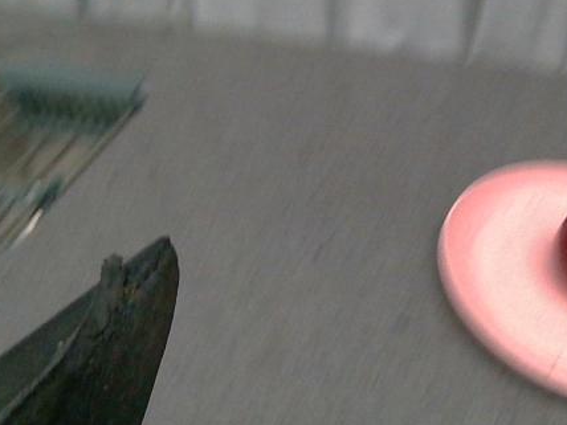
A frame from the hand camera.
**The plate at x=512, y=295 is on the left or the right of the end effector?
Options: left | right**
right

**Relative to the claw's center line in the wrist camera, how far up or down is the plate at x=512, y=295?
Options: up: 0.230 m | down: 0.230 m**
down: 0.230 m

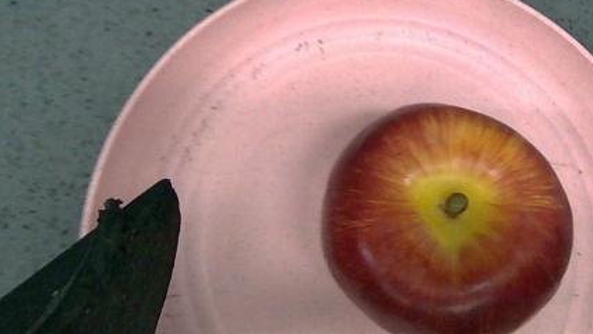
**The apple is on the left or the right of the end effector?
Options: left | right**
right

**Relative to the claw's center line in the wrist camera, how far up or down is the apple?
Options: up: 0.044 m | down: 0.044 m**
down: 0.044 m

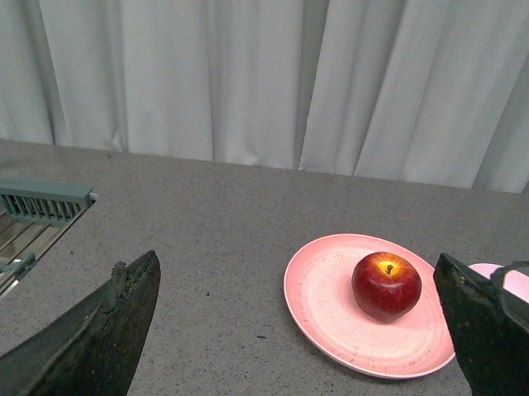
**The plate at x=412, y=346 is on the left or the right of the end effector?
Options: right | left**
right

**Relative to the claw's center line in the wrist camera, how far up or down is the apple?
Options: down: 0.207 m | up: 0.207 m**
down: 0.207 m

